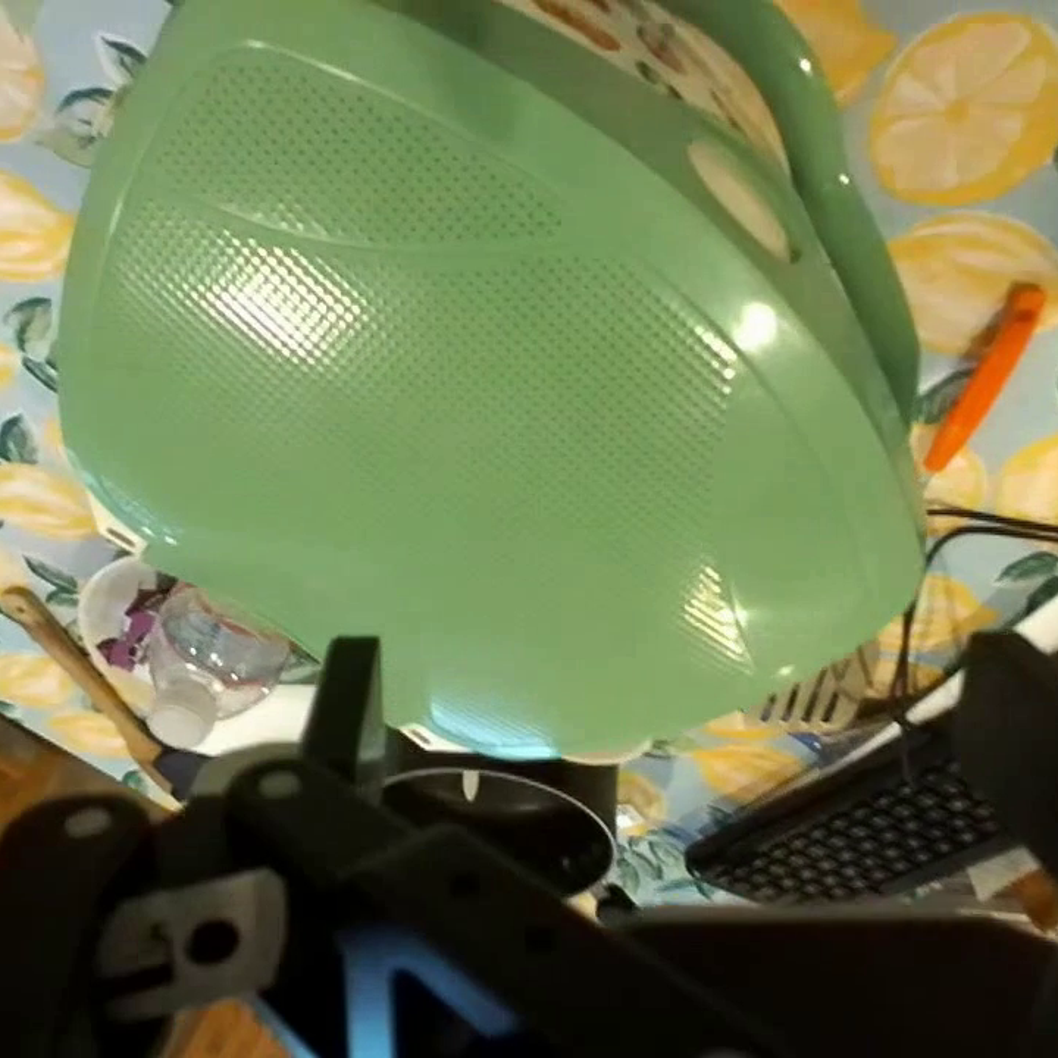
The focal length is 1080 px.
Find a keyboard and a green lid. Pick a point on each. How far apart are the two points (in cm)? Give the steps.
Keyboard: at (877, 823), depth ≈ 70.4 cm
Green lid: at (469, 396), depth ≈ 30.0 cm
Offset in the image plane ≈ 34.8 cm
Depth offset = 70.4 - 30.0 = 40.4 cm
Distance = sqrt(offset in the image plane^2 + depth offset^2) = sqrt(34.8^2 + 40.4^2) = 53.3 cm
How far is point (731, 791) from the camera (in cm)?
74.9
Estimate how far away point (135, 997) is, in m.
0.11
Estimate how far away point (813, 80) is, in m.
0.37
